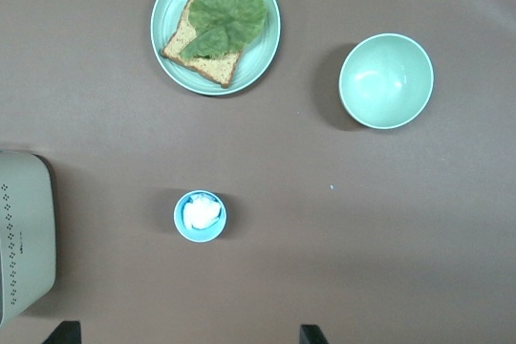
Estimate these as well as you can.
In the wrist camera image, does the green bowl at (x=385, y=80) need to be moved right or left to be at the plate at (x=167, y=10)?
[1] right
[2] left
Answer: 2
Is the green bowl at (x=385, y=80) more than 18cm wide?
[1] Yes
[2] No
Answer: 2
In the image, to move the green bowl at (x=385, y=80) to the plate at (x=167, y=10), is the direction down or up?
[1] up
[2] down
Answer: 1
